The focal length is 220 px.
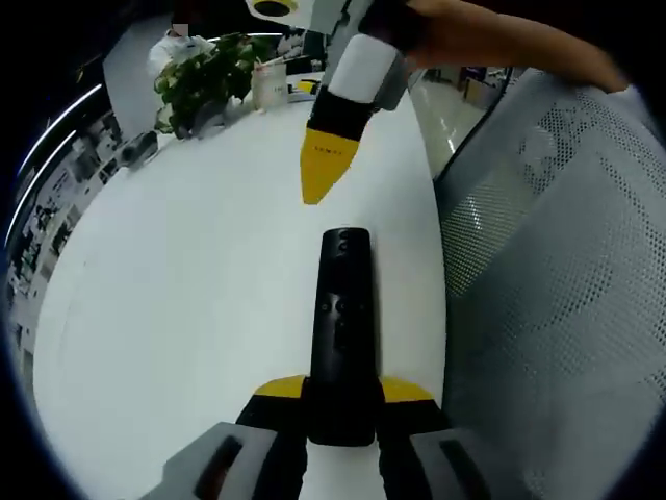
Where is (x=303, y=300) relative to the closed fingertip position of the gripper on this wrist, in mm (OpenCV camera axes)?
(-27, -27, 29)

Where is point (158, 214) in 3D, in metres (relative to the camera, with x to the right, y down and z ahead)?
(-0.274, -0.078, 0.230)

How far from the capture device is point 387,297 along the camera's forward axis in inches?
6.00

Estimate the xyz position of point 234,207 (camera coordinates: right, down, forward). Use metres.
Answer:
(-0.122, -0.066, 0.216)

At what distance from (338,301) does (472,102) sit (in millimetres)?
4262

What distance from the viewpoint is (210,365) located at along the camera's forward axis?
0.127 m

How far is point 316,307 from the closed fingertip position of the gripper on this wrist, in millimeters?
30

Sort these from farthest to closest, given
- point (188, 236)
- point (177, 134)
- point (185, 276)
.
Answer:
point (177, 134)
point (188, 236)
point (185, 276)

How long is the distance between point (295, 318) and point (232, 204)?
15.8 cm

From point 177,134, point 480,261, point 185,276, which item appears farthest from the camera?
point 177,134

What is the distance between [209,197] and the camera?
233 millimetres

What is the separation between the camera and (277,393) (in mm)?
83

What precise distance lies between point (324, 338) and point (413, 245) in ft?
0.353

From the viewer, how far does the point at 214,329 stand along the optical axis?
5.58 inches

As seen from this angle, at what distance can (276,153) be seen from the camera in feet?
0.914

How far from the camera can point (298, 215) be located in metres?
0.201

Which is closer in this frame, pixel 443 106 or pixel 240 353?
pixel 240 353

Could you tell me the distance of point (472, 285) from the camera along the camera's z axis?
14.5 cm

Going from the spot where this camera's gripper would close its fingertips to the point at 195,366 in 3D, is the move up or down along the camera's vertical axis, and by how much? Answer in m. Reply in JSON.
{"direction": "down", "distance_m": 0.024}

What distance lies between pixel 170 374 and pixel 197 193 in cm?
23.5

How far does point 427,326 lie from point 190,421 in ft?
0.614

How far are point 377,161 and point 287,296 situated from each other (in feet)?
0.644

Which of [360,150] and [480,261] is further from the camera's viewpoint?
[360,150]

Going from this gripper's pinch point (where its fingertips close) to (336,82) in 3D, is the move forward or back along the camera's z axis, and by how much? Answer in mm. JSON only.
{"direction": "back", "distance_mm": 56}

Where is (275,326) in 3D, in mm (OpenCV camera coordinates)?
(-48, 41, 143)

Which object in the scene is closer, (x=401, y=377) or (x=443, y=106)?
(x=401, y=377)

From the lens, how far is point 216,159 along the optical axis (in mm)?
294
